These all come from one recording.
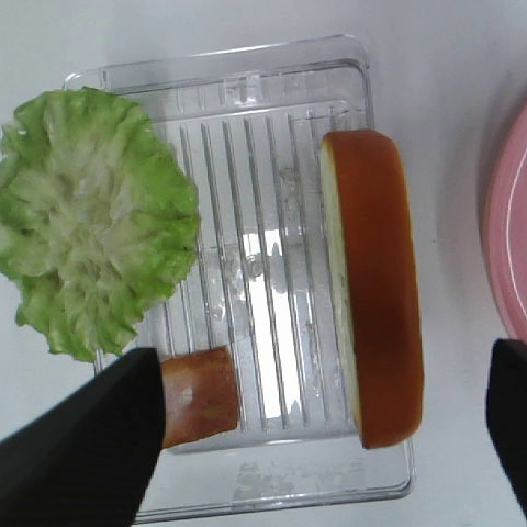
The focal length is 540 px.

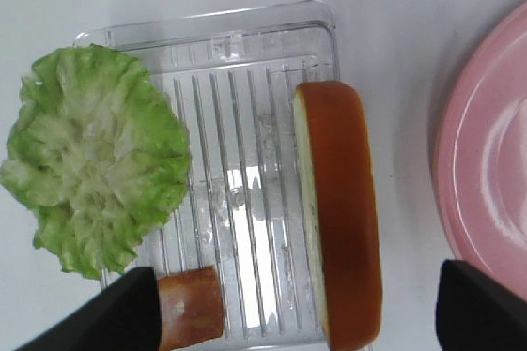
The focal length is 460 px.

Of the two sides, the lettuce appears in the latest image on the left.
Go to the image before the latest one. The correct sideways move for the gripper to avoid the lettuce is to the right.
